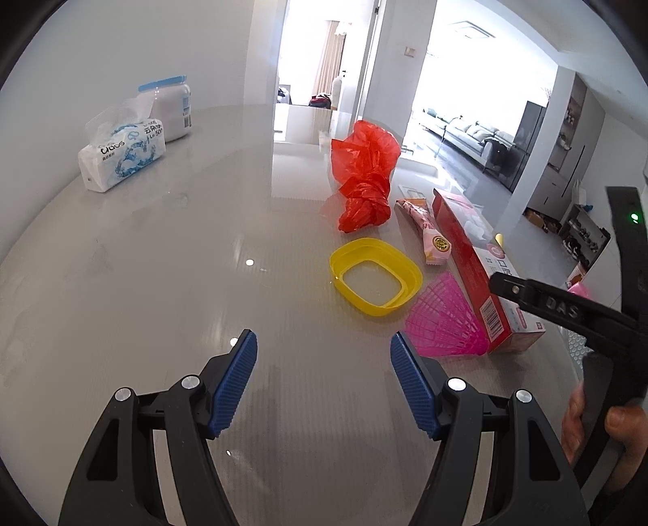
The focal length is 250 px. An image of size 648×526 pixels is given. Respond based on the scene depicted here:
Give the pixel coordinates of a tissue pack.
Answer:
[122,156]

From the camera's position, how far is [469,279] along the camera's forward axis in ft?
0.736

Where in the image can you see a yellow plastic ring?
(377, 279)

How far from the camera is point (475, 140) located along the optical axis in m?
3.686

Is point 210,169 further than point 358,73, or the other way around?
point 358,73

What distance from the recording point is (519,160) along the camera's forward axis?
2.890m

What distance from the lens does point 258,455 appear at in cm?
10.9

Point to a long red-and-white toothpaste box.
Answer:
(478, 263)

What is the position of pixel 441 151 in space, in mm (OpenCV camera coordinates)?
(2174, -2218, 3859)

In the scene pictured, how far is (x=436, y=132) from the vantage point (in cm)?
472.4

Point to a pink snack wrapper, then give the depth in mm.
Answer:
(429, 231), 245 mm

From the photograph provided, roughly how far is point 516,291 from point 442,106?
654.3 cm

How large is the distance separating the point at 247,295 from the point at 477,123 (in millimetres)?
5957

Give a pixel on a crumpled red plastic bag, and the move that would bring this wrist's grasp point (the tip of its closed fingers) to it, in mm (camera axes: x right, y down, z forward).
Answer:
[367, 178], offset (48, -138, 132)

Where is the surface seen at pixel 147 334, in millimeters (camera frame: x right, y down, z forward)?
(-132, 47, 146)

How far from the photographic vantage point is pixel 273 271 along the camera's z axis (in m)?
0.210

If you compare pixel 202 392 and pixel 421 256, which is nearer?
pixel 202 392

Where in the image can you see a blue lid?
(163,83)

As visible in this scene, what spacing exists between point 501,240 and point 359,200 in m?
0.232

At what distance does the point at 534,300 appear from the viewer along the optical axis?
107 mm

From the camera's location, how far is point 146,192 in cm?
27.8

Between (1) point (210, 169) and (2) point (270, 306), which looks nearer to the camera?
(2) point (270, 306)

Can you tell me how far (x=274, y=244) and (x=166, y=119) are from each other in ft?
1.507
